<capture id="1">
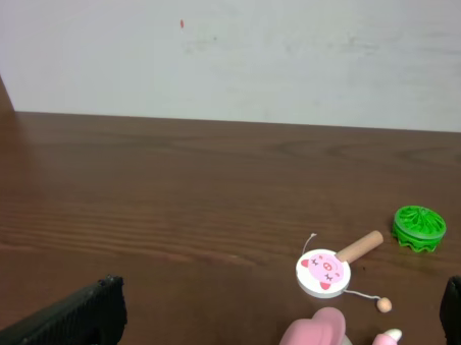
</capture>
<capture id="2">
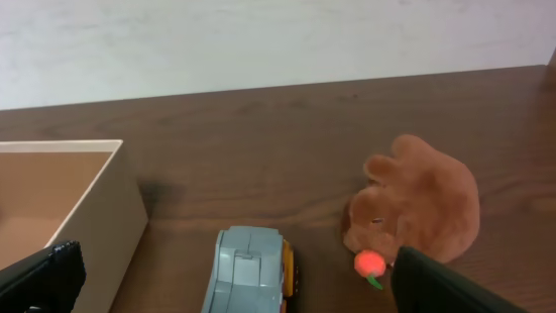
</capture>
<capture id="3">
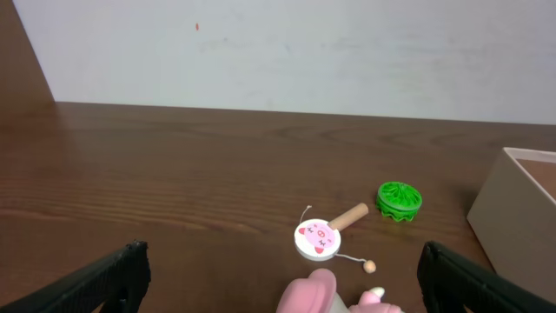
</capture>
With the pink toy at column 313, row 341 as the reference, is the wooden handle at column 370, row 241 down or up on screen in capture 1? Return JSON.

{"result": "up"}

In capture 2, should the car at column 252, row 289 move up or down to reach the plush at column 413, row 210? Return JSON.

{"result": "up"}

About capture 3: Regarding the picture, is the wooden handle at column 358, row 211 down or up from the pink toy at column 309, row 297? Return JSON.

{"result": "up"}

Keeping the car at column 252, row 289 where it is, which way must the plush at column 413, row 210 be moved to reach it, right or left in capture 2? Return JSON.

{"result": "left"}

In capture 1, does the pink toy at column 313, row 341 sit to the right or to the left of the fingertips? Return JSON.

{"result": "right"}

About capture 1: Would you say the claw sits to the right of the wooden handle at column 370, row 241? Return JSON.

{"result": false}

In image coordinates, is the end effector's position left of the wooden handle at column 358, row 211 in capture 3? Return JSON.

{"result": true}

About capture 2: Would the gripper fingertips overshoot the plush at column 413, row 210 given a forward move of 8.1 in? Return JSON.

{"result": true}

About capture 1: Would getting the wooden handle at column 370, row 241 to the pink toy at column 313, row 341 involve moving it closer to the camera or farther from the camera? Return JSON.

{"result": "closer"}

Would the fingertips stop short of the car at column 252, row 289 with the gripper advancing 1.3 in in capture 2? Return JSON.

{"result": true}

